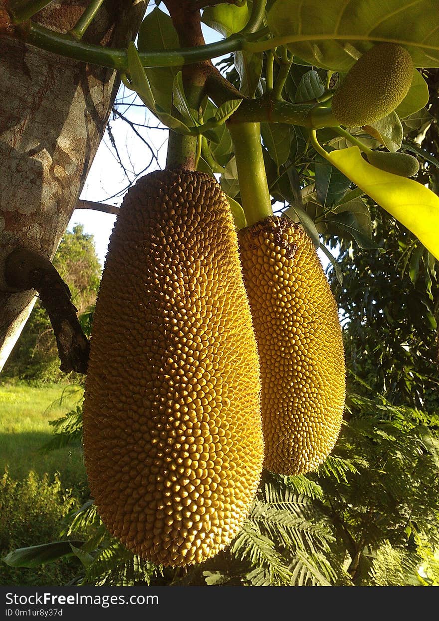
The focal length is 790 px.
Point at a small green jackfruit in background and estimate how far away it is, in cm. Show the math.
Location: (373, 86)
Edge pixels: (339, 123), (406, 50)
Span in pixels = √((406 - 339)² + (123 - 50)²) = 99 px
Actual span ≈ 10.1 cm
Depth = focal length × actual span / span in pixels = 790 × 10.1 / 99 = 80.6 cm
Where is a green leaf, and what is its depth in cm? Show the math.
Location: (159, 40)
Edge pixels: (155, 7), (165, 111)
Span in pixels = √((165 - 155)² + (111 - 7)²) = 104 px
Actual span ≈ 14.9 cm
Depth = focal length × actual span / span in pixels = 790 × 14.9 / 104 = 113.2 cm
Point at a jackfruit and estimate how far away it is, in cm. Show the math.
Location: (173, 375)
Edge pixels: (173, 171), (173, 565)
Span in pixels = 565 - 171 = 394 px
Actual span ≈ 42.4 cm
Depth = focal length × actual span / span in pixels = 790 × 42.4 / 394 = 85.0 cm
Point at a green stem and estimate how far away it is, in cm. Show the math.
Location: (120, 56)
Edge pixels: (25, 41), (241, 48)
Span in pixels = √((241 - 25)² + (48 - 41)²) = 216 px
Actual span ≈ 23.1 cm
Depth = focal length × actual span / span in pixels = 790 × 23.1 / 216 = 84.5 cm
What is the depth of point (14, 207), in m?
0.88
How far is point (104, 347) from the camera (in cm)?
87.0
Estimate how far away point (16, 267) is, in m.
0.87
